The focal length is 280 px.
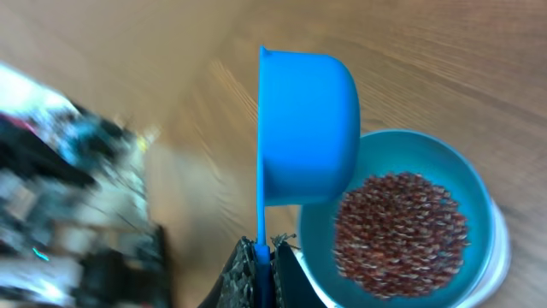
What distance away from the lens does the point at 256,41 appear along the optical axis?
75.7cm

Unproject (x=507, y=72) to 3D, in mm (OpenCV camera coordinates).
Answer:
(272, -92, 316)

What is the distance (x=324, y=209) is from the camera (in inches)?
12.46

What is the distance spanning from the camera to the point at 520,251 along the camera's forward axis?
0.248 m

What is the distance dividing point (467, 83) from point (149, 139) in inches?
36.90

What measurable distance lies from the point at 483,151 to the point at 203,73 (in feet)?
2.633

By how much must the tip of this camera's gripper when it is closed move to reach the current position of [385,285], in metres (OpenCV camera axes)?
(0.108, 0.089, 0.164)

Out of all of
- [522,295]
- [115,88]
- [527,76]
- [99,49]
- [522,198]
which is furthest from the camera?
[115,88]

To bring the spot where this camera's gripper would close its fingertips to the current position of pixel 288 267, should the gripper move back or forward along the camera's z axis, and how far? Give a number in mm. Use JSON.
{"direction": "back", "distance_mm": 24}

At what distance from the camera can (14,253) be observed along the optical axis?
41.1 cm

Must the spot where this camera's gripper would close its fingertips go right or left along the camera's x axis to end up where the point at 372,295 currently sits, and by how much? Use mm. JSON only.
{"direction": "right", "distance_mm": 96}

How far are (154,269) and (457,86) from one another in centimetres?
60.8

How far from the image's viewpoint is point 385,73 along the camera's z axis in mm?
428

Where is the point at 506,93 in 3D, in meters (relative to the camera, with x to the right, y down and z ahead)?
(0.264, -0.066, 0.308)

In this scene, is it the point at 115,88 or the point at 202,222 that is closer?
the point at 202,222

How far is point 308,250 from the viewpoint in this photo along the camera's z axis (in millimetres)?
282

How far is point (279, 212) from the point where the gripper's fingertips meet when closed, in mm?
362

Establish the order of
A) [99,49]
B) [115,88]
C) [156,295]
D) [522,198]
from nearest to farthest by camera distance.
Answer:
[522,198] < [156,295] < [99,49] < [115,88]

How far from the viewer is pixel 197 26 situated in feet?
2.788

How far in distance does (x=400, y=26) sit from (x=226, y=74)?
0.484 m

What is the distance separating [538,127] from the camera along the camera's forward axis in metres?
0.276

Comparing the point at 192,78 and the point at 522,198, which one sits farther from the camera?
the point at 192,78

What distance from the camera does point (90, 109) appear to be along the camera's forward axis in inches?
33.72

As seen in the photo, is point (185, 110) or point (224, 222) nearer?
point (224, 222)

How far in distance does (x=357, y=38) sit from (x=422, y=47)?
0.131 m

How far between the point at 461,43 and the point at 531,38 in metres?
0.070

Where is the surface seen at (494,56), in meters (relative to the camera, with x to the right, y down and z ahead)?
(0.271, -0.117, 0.332)
